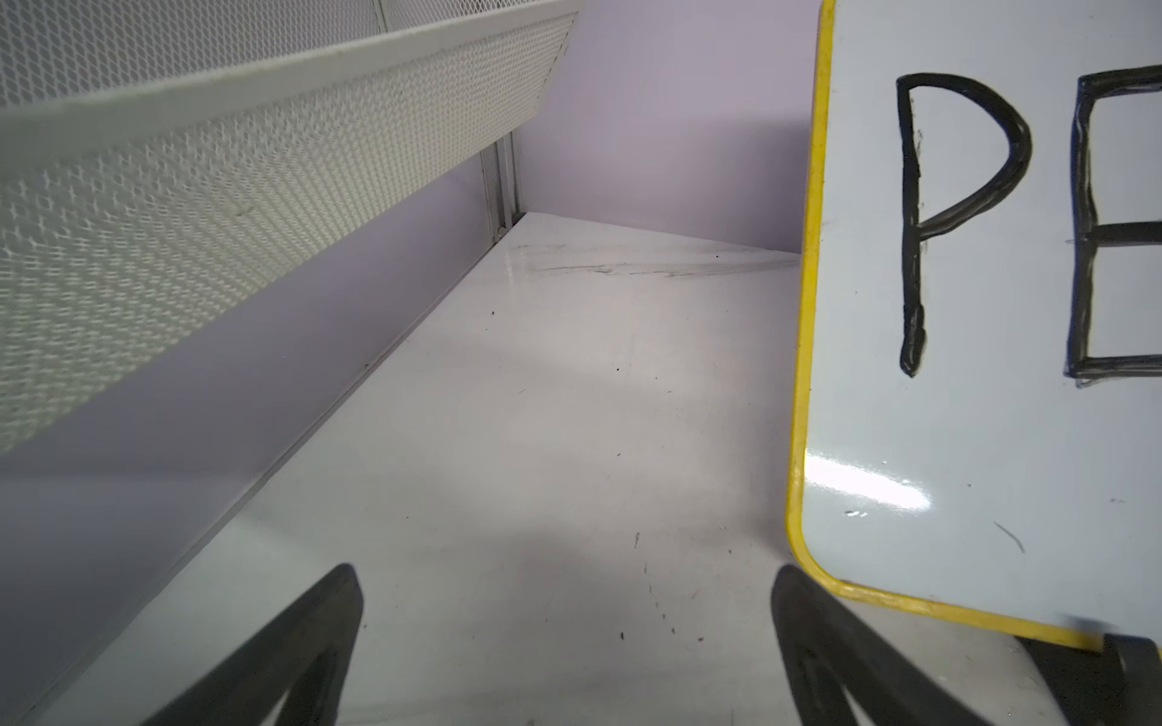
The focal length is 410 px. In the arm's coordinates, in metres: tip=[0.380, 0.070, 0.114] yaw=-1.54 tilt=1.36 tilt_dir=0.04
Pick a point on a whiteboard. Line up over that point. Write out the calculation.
Whiteboard: at (974, 505)
Where the gripper would land: (576, 708)
Error right in the picture ≈ 0.158 m
Error up in the picture ≈ 0.048 m
Picture right, in the arm's axes = (cos(yaw), sin(yaw)) = (cos(-1.54), sin(-1.54)) = (0.031, -1.000)
Picture up, in the arm's axes = (-sin(yaw), cos(yaw)) = (1.000, 0.031)
Move = error right × picture right + error up × picture up = 0.158 × (0.031, -1.000) + 0.048 × (1.000, 0.031) = (0.053, -0.157) m
Target = tip + move = (0.380, 0.070) + (0.053, -0.157) = (0.433, -0.087) m
Length of the move = √(0.053² + (-0.157)²) = 0.166 m
Lined up before moving (within 0.02 m)? 0.166 ≥ 0.02, so no
